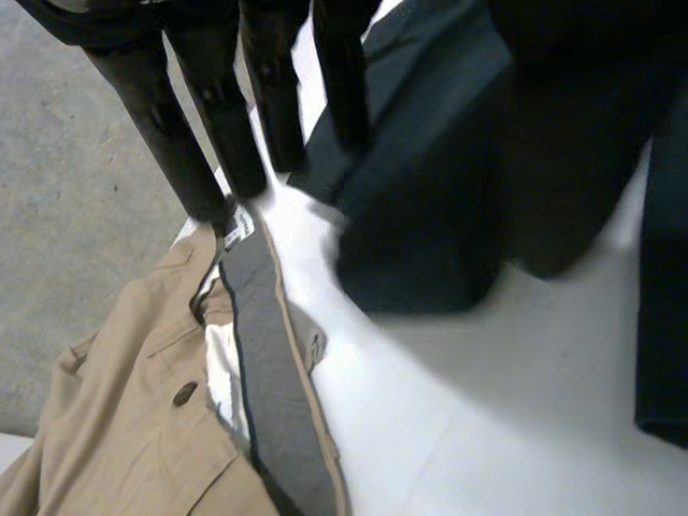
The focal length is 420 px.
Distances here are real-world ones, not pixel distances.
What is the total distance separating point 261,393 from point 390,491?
10.1 cm

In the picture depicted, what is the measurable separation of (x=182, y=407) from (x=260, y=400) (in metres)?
0.058

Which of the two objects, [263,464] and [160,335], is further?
[160,335]

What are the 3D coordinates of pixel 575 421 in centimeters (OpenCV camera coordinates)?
(7.3, 5.1, 13.2)

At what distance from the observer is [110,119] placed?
542 millimetres

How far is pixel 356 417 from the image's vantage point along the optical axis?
0.195 meters

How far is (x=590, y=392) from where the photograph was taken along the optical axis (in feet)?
0.438

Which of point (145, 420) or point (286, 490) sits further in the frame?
point (145, 420)

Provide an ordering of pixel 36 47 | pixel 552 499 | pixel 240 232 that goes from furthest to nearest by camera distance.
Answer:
pixel 36 47, pixel 240 232, pixel 552 499

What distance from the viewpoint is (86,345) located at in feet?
1.446

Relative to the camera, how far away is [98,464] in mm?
304

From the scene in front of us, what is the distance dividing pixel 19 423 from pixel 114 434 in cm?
39.2

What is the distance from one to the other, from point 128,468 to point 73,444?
99mm

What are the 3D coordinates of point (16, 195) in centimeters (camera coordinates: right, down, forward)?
(-40.3, -8.2, 51.2)

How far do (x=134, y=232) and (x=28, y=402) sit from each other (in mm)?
274

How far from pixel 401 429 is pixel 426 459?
0.056ft

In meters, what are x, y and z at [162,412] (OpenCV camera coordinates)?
(-0.119, 0.098, 0.273)

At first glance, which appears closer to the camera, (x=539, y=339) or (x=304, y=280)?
(x=539, y=339)

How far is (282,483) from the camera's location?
0.196m

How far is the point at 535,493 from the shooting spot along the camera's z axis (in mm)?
131

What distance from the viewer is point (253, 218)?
385mm

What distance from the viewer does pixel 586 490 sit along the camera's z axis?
122 millimetres

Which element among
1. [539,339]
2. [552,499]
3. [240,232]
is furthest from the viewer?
[240,232]
